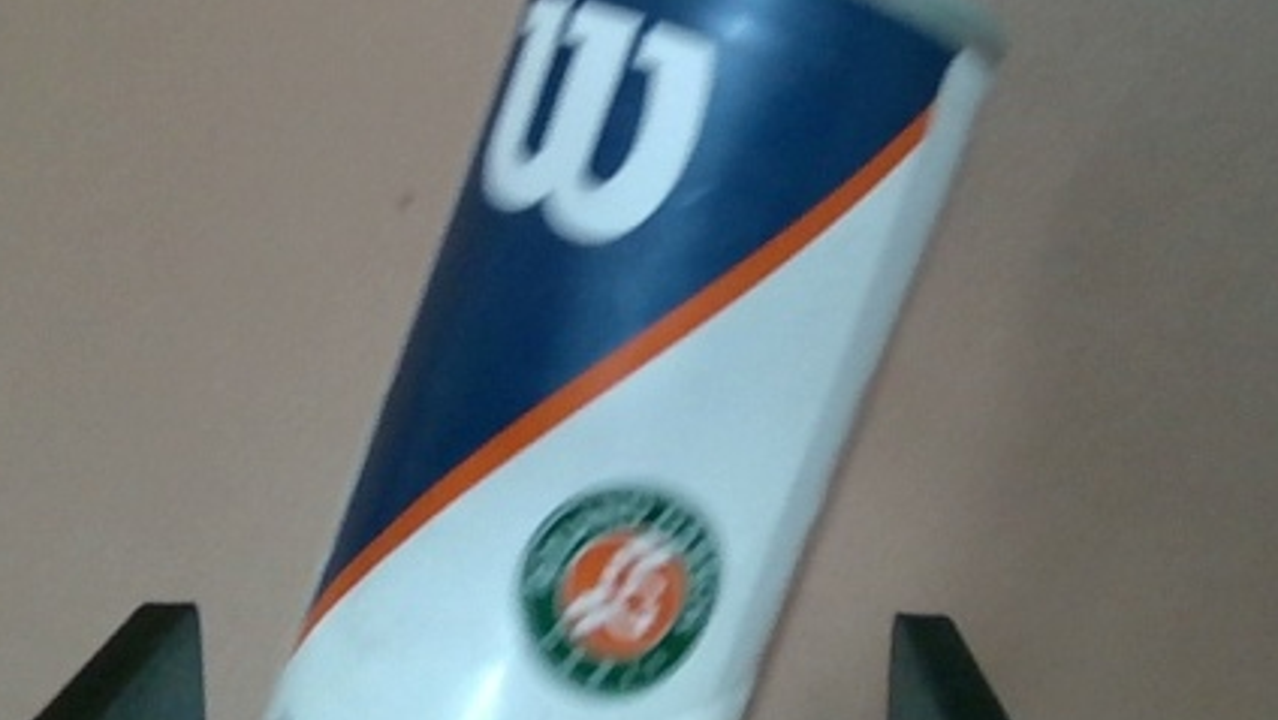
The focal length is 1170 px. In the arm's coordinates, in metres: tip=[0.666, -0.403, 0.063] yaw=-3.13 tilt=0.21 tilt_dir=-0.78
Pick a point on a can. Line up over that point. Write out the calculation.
Can: pixel (646, 287)
Spot straight below the gripper: (547, 680)
Gap right in the image ≈ 0.016 m
Gap up in the image ≈ 0.055 m
Image right, in the arm's axes = (cos(yaw), sin(yaw)) = (cos(-3.13), sin(-3.13)) = (-1.000, -0.012)
Image up, in the arm's axes = (-sin(yaw), cos(yaw)) = (0.012, -1.000)
Move = gap right × image right + gap up × image up = 0.016 × (-1.000, -0.012) + 0.055 × (0.012, -1.000) = (-0.015, -0.055) m
Target = tip + move = (0.666, -0.403) + (-0.015, -0.055) = (0.651, -0.458) m
Length of the move = √((-0.015)² + (-0.055)²) = 0.057 m
Lined up before moving (within 0.02 m)? 0.057 ≥ 0.02, so no
